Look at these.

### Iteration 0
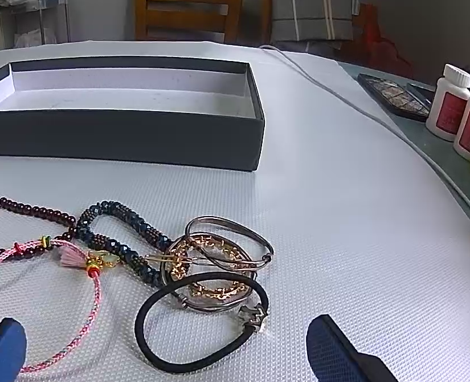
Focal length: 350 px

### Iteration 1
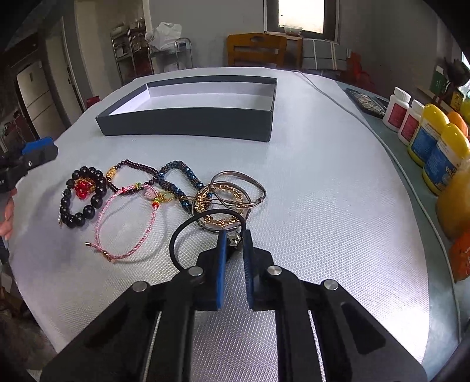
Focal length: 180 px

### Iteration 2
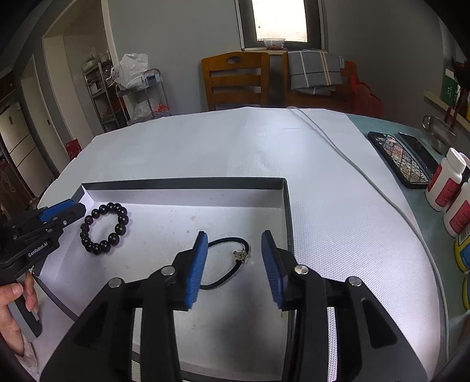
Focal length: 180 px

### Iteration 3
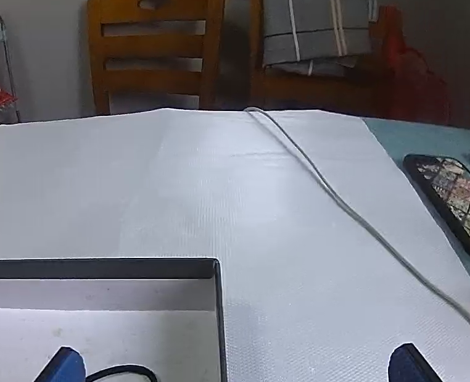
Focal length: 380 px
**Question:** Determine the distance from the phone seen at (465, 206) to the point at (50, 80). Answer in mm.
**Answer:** ~1232mm.

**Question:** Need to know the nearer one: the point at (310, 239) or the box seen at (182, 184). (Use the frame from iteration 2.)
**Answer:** The point at (310, 239).

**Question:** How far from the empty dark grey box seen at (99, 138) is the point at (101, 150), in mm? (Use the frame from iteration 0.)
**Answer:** ~10mm.

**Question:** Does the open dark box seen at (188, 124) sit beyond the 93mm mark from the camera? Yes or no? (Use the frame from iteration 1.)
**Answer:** Yes.

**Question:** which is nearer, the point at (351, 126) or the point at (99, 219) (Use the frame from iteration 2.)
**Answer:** The point at (99, 219).

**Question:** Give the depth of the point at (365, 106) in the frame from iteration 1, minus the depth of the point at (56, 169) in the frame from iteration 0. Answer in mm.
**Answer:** 64mm.

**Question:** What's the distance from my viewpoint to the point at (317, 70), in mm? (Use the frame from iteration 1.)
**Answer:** ~839mm.

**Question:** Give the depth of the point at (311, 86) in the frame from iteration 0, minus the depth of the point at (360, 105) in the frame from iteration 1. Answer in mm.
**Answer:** 166mm.

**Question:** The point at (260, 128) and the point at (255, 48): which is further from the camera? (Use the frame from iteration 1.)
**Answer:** The point at (255, 48).

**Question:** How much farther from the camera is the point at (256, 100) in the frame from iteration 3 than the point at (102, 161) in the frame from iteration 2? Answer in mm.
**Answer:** 708mm.

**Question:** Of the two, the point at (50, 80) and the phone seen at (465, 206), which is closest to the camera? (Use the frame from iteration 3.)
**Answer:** The phone seen at (465, 206).

